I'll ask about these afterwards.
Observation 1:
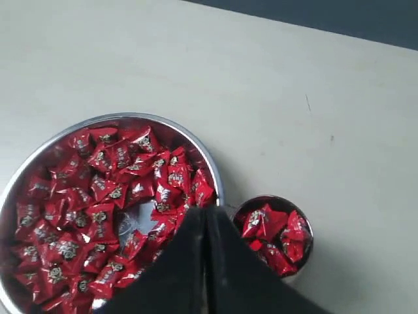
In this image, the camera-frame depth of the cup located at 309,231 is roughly 24.9 cm.
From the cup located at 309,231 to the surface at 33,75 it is 44.7 cm.
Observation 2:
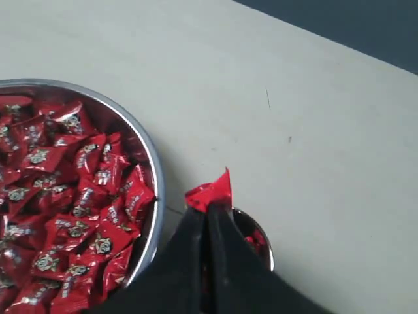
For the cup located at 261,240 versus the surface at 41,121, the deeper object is the surface at 41,121.
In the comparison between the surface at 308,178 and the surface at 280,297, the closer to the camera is the surface at 280,297.
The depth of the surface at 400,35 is 43.1 cm.
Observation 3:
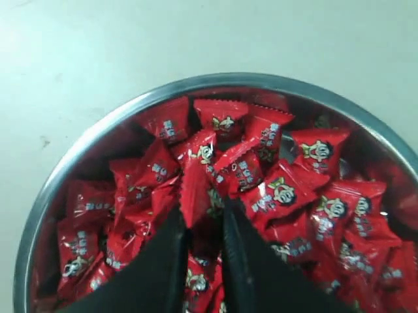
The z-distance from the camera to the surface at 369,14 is 20.4 cm.
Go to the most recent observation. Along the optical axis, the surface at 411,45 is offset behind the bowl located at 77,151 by 2.8 cm.
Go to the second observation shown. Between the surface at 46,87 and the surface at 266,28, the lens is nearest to the surface at 46,87.
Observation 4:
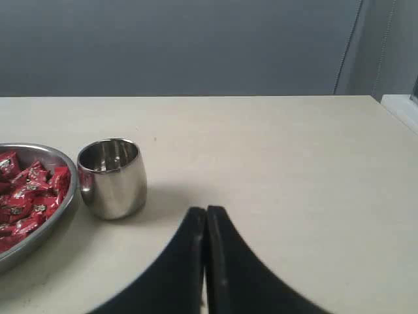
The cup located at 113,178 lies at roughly 33.5 cm from the camera.
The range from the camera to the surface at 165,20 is 85.2 cm.
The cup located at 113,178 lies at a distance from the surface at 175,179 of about 12.3 cm.
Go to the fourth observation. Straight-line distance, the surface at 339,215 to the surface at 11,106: 62.2 cm.
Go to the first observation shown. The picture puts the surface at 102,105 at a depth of 44.1 cm.
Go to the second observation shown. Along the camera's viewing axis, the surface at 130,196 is 26.0 cm out.
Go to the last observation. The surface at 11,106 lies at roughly 64.1 cm from the camera.
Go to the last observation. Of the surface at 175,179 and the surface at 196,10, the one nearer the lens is the surface at 175,179.
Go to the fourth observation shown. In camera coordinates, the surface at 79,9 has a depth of 82.3 cm.
